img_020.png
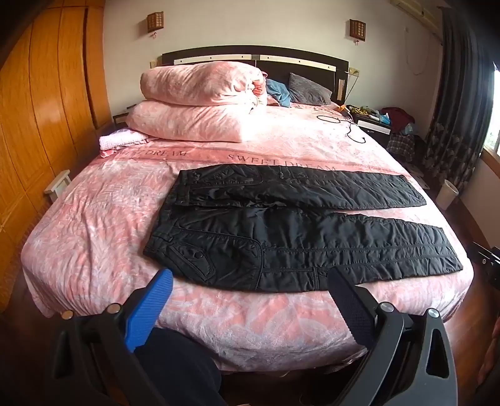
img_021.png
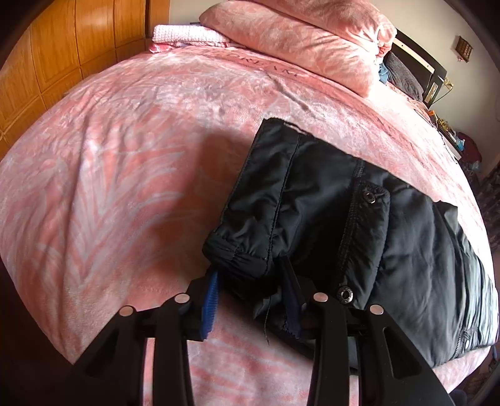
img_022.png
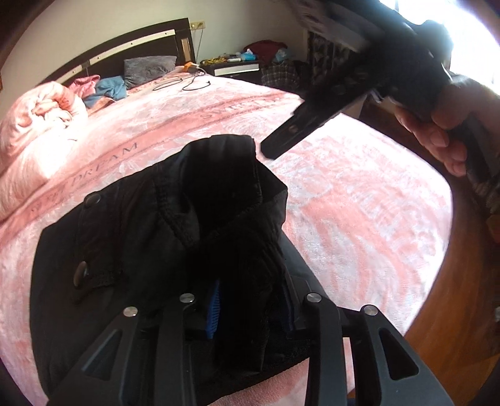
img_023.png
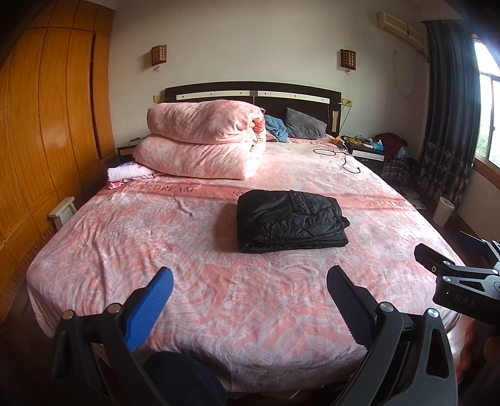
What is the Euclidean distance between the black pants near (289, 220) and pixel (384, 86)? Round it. Straight line: 253 centimetres.
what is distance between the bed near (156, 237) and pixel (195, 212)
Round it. Around 17 centimetres.
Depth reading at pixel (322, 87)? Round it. Estimated at 171 centimetres.
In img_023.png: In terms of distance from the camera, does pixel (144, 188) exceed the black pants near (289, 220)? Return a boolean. True
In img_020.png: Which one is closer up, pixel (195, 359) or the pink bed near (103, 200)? Going with pixel (195, 359).
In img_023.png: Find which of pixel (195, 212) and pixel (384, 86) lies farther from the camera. Pixel (384, 86) is more distant.
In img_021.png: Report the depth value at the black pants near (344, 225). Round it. I'd say 13 centimetres.
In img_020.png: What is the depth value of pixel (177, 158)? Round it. 69 centimetres from the camera.
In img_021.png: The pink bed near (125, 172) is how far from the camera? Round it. Roughly 16 centimetres.
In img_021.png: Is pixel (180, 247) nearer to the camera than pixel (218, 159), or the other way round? The nearer one is pixel (180, 247).
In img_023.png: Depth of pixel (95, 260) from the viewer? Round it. Around 43 centimetres.
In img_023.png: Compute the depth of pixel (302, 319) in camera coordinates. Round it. It's 34 centimetres away.
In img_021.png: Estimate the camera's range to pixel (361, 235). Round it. 12 centimetres.
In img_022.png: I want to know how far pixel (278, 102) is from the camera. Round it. 54 centimetres from the camera.
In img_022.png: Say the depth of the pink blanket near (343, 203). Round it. That's 25 centimetres.
